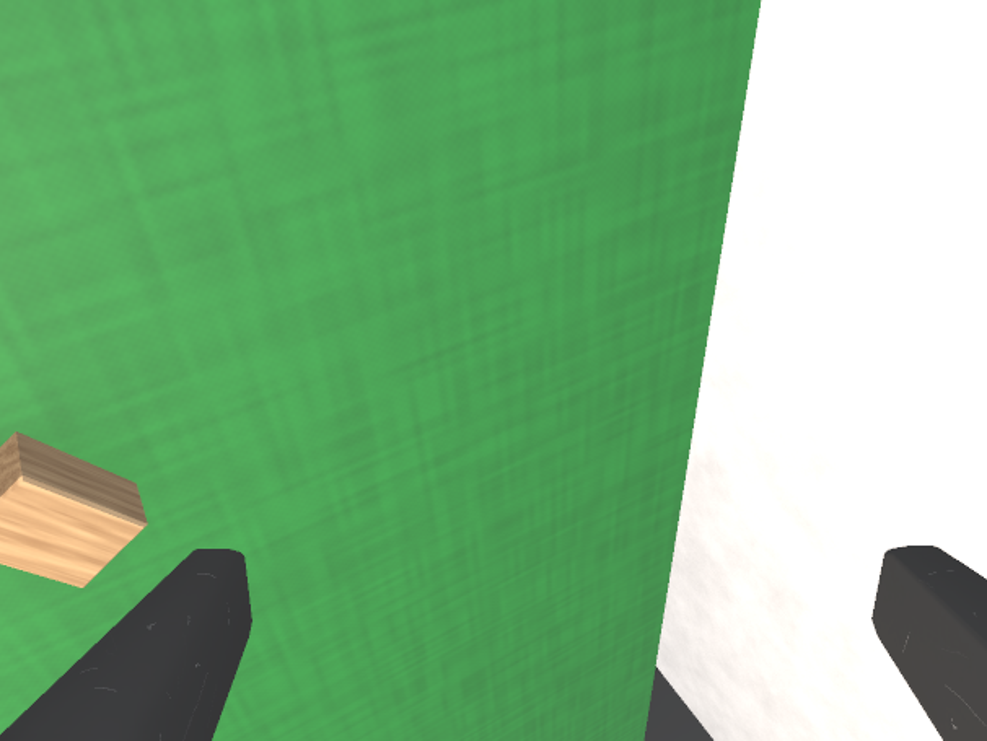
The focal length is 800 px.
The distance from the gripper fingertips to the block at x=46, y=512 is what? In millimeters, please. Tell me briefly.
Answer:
roughly 152 mm
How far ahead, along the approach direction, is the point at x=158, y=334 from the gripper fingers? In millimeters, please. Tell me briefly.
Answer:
Roughly 113 mm ahead of the tips.
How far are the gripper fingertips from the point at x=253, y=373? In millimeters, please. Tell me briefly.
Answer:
150 mm from the fingertips.
